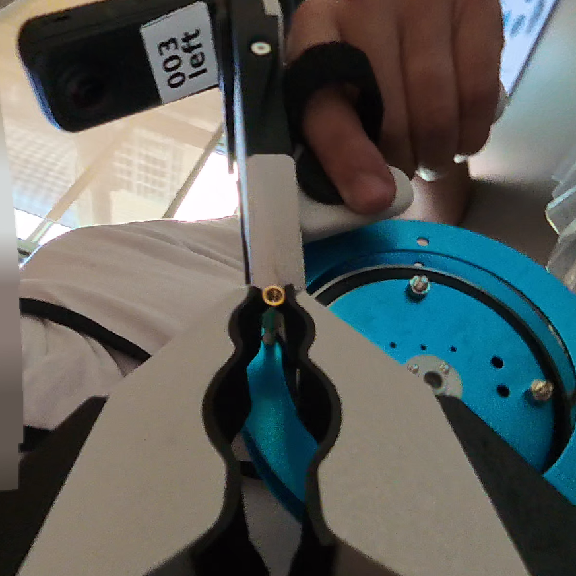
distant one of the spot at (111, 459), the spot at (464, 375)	the spot at (464, 375)
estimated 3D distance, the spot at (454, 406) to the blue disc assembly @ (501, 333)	9 cm
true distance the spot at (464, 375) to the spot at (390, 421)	8 cm
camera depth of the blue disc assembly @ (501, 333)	17 cm
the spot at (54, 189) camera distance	281 cm
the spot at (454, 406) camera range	9 cm
